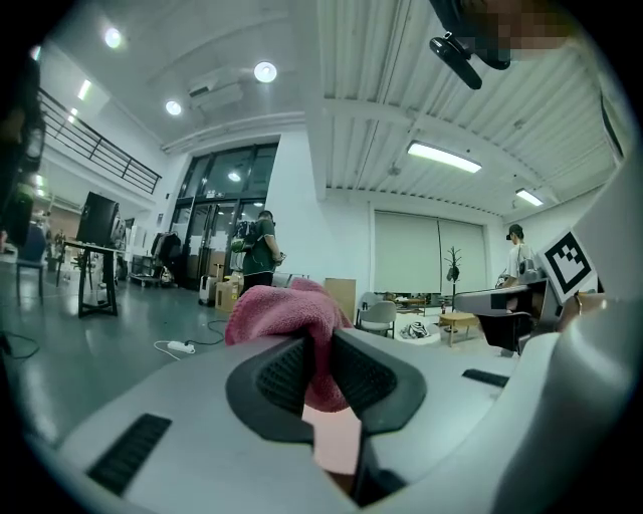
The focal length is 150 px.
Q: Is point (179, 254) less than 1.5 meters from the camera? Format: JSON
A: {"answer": false}
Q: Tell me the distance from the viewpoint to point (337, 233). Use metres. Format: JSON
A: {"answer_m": 3.16}
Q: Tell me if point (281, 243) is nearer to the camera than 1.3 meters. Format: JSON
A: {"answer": false}
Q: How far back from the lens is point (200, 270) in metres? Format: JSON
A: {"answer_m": 3.36}
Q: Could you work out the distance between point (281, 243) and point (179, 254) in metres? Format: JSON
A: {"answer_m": 2.97}
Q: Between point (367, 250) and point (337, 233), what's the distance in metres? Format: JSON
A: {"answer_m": 0.72}
